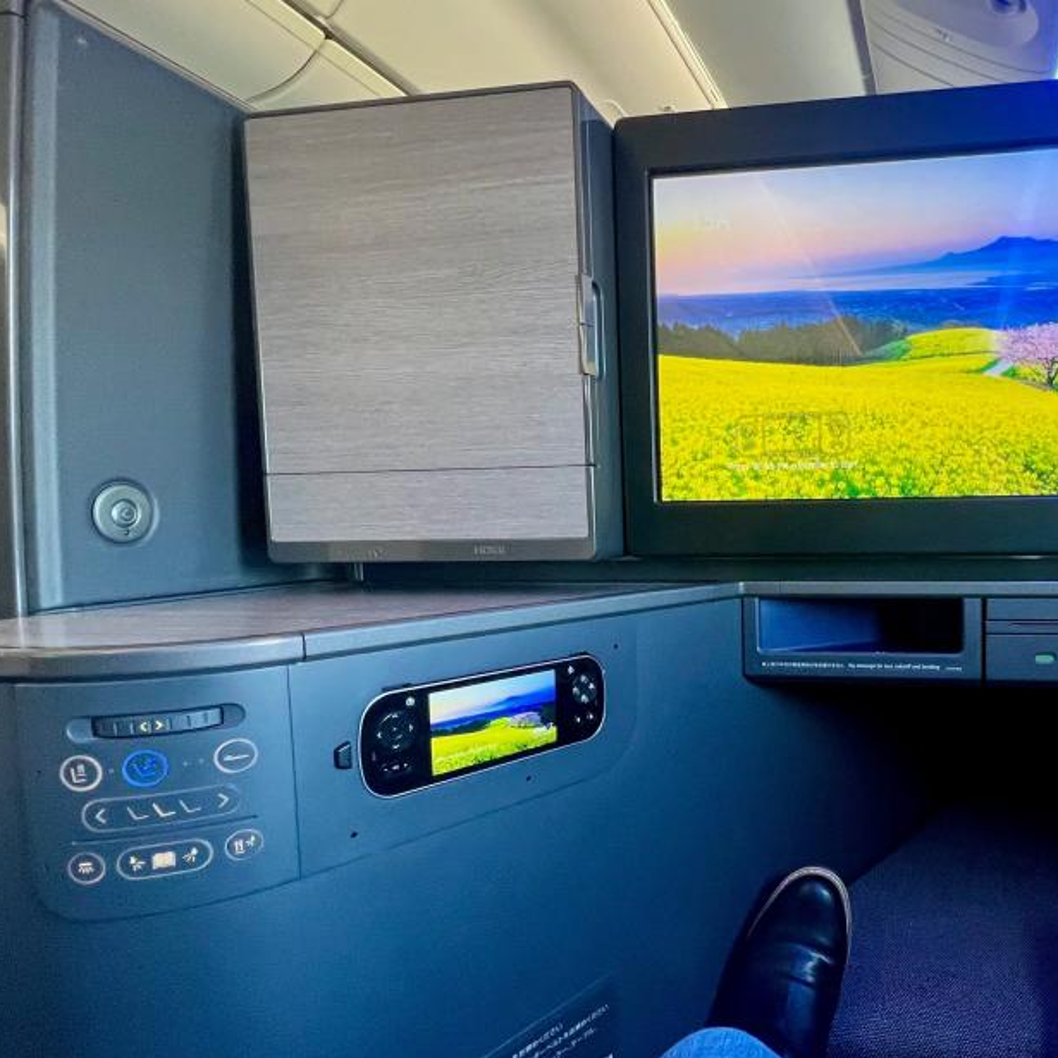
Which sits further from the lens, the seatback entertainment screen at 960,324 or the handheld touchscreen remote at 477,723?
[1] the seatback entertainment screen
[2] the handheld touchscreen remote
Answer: 1
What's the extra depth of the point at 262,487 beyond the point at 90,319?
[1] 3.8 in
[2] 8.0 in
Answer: 2
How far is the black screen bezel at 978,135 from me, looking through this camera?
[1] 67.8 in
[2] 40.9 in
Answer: 2
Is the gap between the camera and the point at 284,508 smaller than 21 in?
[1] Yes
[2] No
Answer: 2
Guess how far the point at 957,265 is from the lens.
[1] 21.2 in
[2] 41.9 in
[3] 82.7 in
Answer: 2
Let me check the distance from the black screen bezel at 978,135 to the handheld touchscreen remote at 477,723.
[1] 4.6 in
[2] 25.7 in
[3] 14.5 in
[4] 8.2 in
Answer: 2
